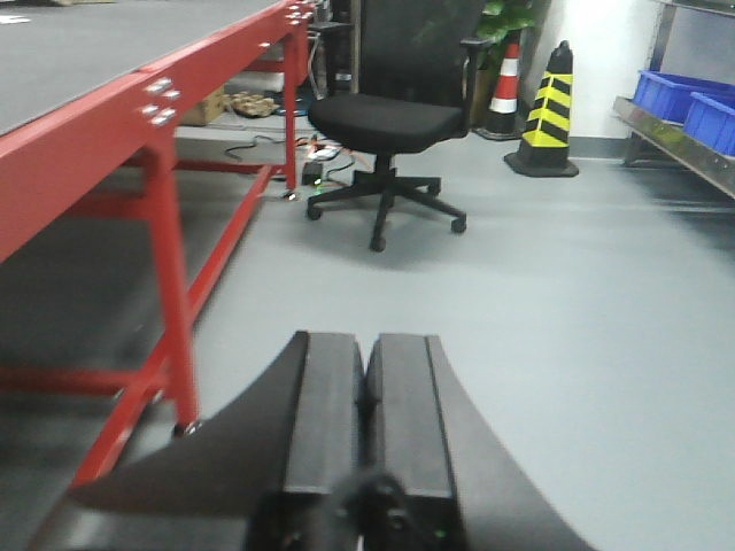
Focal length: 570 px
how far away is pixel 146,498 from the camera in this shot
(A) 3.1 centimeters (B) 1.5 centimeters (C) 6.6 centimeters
(C) 6.6 centimeters
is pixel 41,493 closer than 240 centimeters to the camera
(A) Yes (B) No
(A) Yes
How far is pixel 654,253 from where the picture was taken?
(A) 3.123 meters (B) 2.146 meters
(B) 2.146 meters
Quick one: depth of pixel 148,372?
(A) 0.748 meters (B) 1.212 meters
(B) 1.212 meters
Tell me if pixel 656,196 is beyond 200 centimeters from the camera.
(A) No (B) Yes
(B) Yes
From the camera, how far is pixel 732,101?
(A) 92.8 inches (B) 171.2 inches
(A) 92.8 inches
